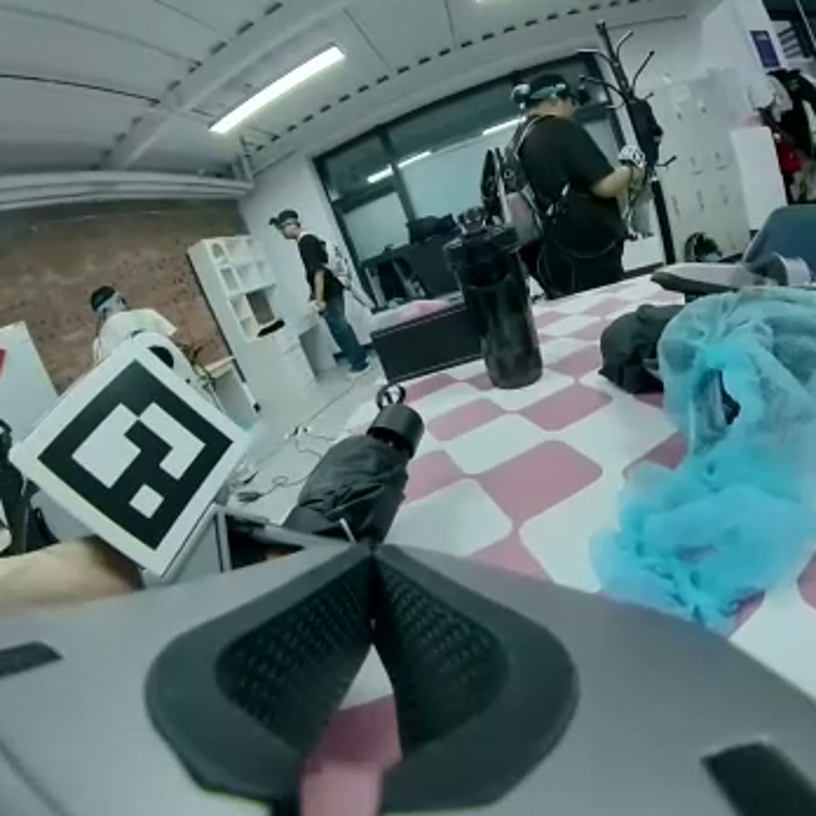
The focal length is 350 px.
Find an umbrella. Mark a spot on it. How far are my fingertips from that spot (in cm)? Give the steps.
Where the fingertips would meet: at (359, 544), depth ~ 10.7 cm
Umbrella: at (341, 484), depth ~ 20.7 cm
Forward = object depth - fingertip depth = 20.7 - 10.7 = 10.0 cm
Right of the fingertips ~ -1.7 cm
Down from the fingertips ~ 1.1 cm
Distance = sqrt(forward**2 + right**2 + down**2) = sqrt(10.0**2 + (-1.7)**2 + 1.1**2) = 10.2 cm
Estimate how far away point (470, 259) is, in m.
0.362
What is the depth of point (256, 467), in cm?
240.8
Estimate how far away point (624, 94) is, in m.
1.160
